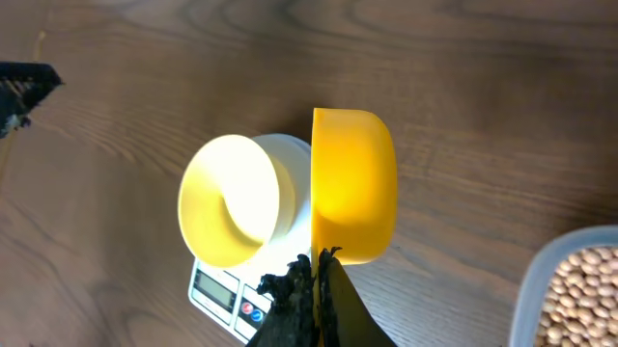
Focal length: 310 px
Q1. distance from the pale yellow bowl near (237, 189) to the yellow scoop near (352, 150)?
A1. 9.3 in

Q2. Distance from camera: which is greater, the yellow scoop near (352, 150) or the white scale near (224, 295)?
A2. the white scale

Q3. So how long's the yellow scoop near (352, 150)?
A3. 2.3 in

Q4. What's the distance from my viewpoint to the pale yellow bowl near (237, 189)?
A4. 12.8 in

